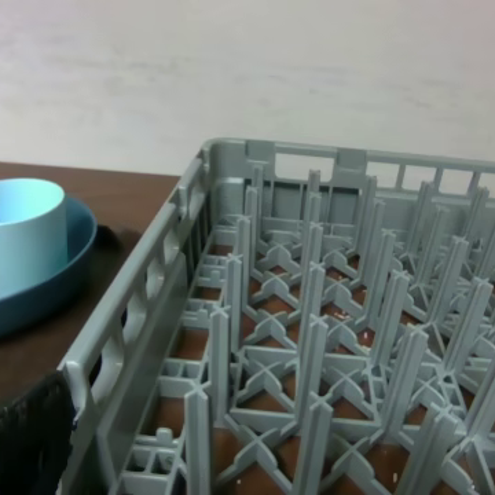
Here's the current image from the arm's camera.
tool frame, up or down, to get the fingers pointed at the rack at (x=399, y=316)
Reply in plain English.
In the tool frame, the vertical direction toward the rack at (x=399, y=316) is down.
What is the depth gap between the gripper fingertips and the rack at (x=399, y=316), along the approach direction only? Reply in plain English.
For the fingertips to be even with the rack at (x=399, y=316), the arm must advance 178 millimetres.
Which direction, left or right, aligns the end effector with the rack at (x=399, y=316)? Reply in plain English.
Aligning the TCP with the rack at (x=399, y=316) requires a shift to the right.
